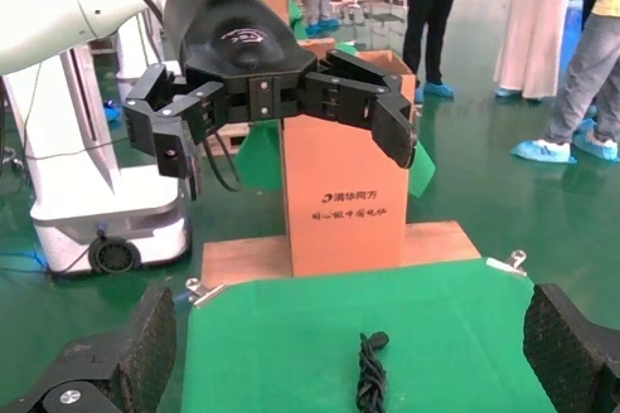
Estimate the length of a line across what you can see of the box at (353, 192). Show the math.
Physical size ≈ 39.9 cm
Opposite edges: (286, 197), (408, 189)
Size in the image = √((408 - 286)² + (197 - 189)²) = 122 px
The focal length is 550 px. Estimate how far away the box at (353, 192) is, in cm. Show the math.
Depth = focal length × physical size / size in the image = 550 × 39.9 / 122 = 179.9 cm
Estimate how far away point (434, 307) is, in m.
0.928
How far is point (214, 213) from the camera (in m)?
2.634
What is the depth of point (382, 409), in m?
0.726
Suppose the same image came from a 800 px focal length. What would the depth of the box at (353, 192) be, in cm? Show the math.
Depth = focal length × physical size / size in the image = 800 × 39.9 / 122 = 261.6 cm
